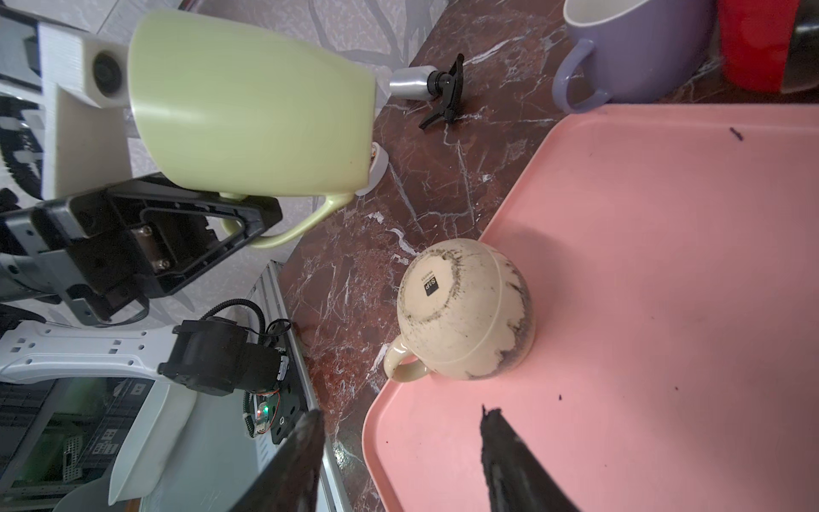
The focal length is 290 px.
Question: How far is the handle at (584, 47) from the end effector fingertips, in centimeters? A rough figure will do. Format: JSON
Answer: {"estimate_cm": 28}

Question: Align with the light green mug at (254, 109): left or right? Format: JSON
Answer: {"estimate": "left"}

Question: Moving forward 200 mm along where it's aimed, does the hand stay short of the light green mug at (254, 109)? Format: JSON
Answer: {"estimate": false}

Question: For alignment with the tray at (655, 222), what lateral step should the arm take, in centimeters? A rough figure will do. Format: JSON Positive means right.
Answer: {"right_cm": 19}

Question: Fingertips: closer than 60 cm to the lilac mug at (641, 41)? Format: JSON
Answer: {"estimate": true}

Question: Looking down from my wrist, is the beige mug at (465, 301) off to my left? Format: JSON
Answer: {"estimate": false}

